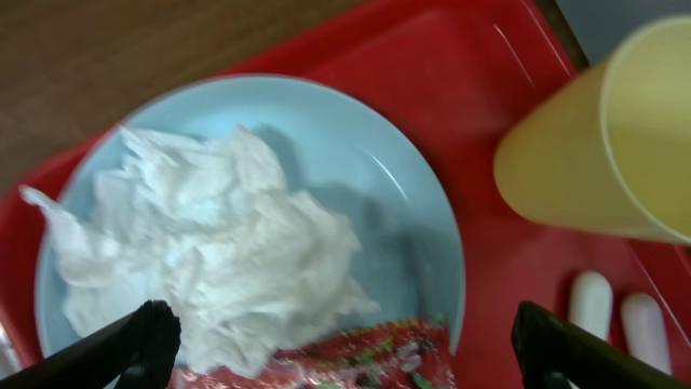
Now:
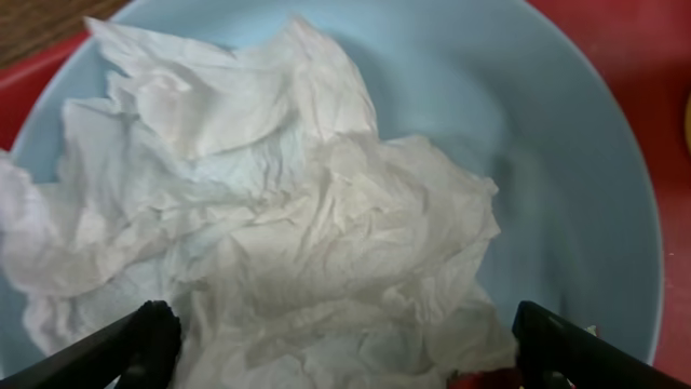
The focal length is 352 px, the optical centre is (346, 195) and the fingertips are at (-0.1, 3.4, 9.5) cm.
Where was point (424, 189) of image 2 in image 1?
[310, 221]
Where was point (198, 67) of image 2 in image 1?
[181, 151]
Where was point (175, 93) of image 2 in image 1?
[167, 167]
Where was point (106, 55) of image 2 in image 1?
[127, 146]
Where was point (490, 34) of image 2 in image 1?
[359, 125]
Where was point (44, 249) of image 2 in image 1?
[83, 260]
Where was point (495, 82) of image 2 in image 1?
[365, 152]
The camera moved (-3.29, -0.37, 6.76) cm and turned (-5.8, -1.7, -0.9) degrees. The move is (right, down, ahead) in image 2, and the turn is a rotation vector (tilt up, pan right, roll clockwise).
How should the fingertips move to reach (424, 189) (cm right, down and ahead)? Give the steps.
Match in image 1: (310, 221)
Lens distortion: small
With the camera's turn undone = (310, 221) rotated by (5.8, 1.7, 0.9) degrees = (320, 185)
Parallax in x = 320 - 424 = -104 px
Pixels from centre = 320 - 346 = -26 px
Depth = (focal length * move right - pixels from centre * move ahead) / parallax = (352 * (-3.29) - (-26) * 6.76) / (-104) = (-1158.08 - (-175.76)) / (-104) = -982.32 / (-104) = 9.4 cm
Right of the camera = (x - centre x) * depth / focal length = (424 - 346) * 9.4 / 352 = 2.1 cm
Down from the camera = (y - centre y) * depth / focal length = (189 - 195) * 9.4 / 352 = -0.2 cm
From the fingertips = (right, down, depth) - fingertips = (2.1, -0.2, 9.4) - (-0.1, 3.4, 9.5) = (2.2, -3.6, -0.1) cm
Would closing now pinch that exact spot? no
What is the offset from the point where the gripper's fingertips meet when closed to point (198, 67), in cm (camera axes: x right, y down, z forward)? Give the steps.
Match in image 1: (181, 151)
Lens distortion: small
With the camera's turn undone = (181, 151) rotated by (5.8, 1.7, 0.9) degrees = (192, 113)
Parallax in y = 113 - 67 = 46 px
Pixels from centre = 113 - 195 = -82 px
Depth = (focal length * move down - pixels from centre * move ahead) / parallax = (352 * (-0.37) - (-82) * 6.76) / 46 = (-130.24 - (-554.32)) / 46 = 424.08 / 46 = 9.2 cm
Right of the camera = (x - centre x) * depth / focal length = (198 - 346) * 9.2 / 352 = -3.9 cm
Down from the camera = (y - centre y) * depth / focal length = (67 - 195) * 9.2 / 352 = -3.3 cm
From the fingertips = (right, down, depth) - fingertips = (-3.9, -3.3, 9.2) - (-0.1, 3.4, 9.5) = (-3.8, -6.7, -0.3) cm
Would closing now pinch that exact spot? no
